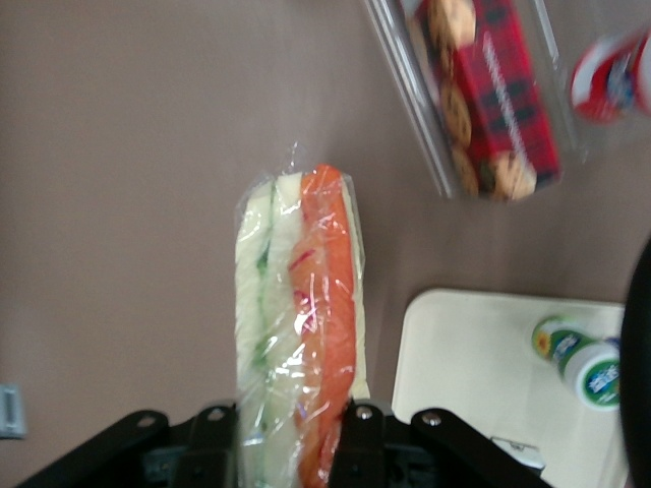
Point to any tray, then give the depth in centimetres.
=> (458, 347), 40.6 centimeters
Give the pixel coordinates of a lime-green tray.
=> I don't see any lime-green tray in this image.
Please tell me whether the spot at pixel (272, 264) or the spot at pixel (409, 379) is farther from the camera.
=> The spot at pixel (409, 379).
